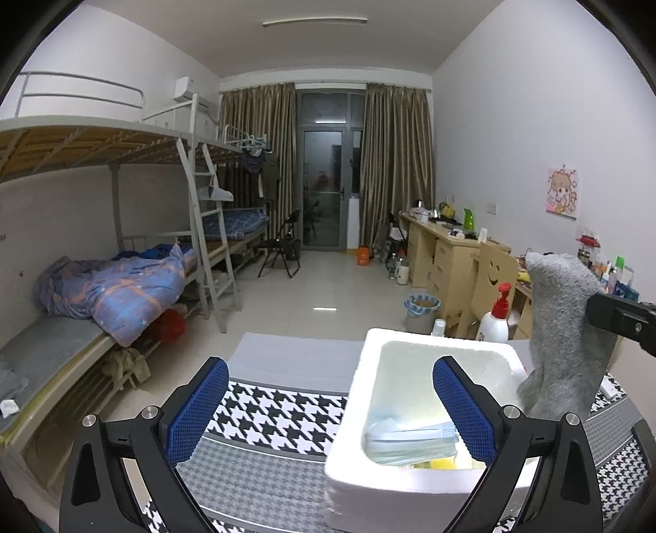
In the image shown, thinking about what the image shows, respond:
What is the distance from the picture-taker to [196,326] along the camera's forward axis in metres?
1.865

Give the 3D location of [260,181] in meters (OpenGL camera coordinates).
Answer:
(-0.926, 1.386, -3.064)

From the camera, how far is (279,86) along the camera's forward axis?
115.22 inches

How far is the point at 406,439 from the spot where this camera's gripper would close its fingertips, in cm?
16.2

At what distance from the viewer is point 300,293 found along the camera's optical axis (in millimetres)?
2536

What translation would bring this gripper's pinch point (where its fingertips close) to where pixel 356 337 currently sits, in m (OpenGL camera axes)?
(0.194, -0.349, -1.717)

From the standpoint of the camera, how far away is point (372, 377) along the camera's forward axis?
0.202 m

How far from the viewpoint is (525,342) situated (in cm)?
49.0

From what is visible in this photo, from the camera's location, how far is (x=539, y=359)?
120mm

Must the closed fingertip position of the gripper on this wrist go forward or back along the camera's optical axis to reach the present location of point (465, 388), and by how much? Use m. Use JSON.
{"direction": "back", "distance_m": 0.049}

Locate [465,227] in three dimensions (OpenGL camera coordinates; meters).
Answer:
(1.434, 0.619, -2.370)

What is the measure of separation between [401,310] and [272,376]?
1.982m

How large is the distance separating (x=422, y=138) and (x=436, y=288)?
2529mm

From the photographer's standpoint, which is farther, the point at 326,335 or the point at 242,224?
the point at 242,224

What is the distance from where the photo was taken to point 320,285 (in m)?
2.728

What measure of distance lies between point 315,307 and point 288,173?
2.258m

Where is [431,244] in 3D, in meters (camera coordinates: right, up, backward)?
(1.009, 0.410, -2.372)

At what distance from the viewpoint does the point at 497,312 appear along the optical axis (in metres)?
0.322

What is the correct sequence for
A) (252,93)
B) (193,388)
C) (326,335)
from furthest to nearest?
(252,93)
(326,335)
(193,388)

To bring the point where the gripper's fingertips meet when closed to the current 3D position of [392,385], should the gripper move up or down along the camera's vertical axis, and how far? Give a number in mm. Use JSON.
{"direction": "down", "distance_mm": 79}

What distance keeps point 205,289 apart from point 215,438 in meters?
1.850

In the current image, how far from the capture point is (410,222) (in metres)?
2.961

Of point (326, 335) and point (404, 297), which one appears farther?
point (404, 297)

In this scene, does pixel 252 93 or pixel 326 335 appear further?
pixel 252 93

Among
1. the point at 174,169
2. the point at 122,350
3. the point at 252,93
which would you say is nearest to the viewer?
the point at 122,350

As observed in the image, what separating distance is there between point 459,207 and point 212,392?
10.261ft

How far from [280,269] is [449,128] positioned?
2.974 meters
